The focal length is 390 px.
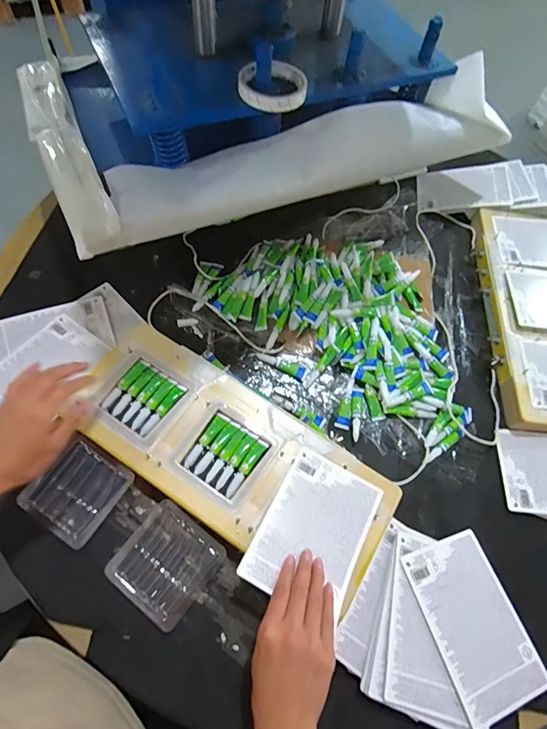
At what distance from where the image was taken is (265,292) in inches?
25.13

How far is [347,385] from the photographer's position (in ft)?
1.927

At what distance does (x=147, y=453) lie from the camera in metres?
0.490

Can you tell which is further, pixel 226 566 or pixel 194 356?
pixel 194 356

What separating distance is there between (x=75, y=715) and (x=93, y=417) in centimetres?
29.2

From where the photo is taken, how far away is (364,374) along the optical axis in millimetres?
587

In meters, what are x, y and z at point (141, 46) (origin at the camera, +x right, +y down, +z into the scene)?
(-0.178, -0.429, 0.530)

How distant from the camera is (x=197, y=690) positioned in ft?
1.377

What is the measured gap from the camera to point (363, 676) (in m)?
0.420

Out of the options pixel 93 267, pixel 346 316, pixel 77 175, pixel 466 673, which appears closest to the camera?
pixel 466 673

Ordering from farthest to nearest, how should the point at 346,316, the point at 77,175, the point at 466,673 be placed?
the point at 346,316 → the point at 77,175 → the point at 466,673

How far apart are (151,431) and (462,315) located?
1.745 feet

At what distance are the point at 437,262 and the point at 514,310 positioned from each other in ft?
0.522

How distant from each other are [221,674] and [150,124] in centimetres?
65.1

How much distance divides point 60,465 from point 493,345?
65.6cm

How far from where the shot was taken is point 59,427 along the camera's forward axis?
418 mm

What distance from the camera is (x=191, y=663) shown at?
1.404 feet

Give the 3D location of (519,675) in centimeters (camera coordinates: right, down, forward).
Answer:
(27.1, 34.3, 43.3)

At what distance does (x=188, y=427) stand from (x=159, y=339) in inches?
5.54

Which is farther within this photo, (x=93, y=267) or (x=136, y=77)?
(x=93, y=267)

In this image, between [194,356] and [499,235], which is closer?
[194,356]

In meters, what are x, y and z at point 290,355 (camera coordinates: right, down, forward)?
(0.026, -0.014, 0.605)

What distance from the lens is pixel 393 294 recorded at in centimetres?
62.9
